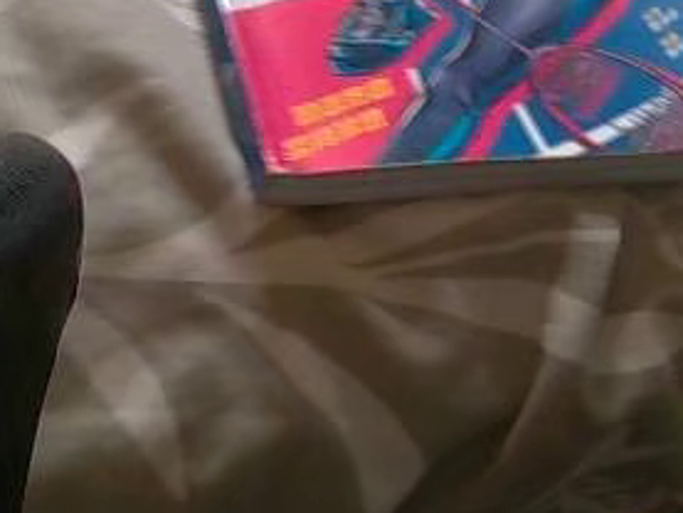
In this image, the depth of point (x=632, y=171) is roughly 0.27 m.
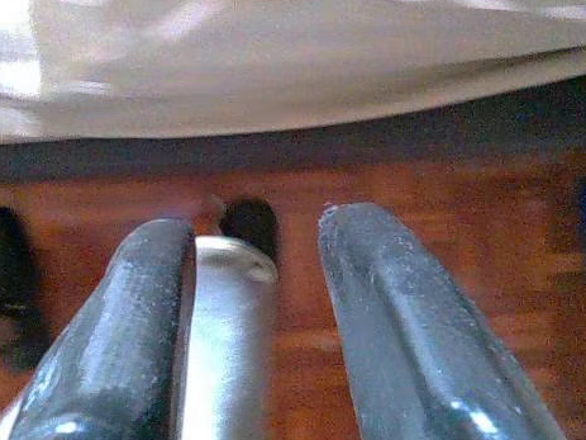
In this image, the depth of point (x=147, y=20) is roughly 0.20 m.
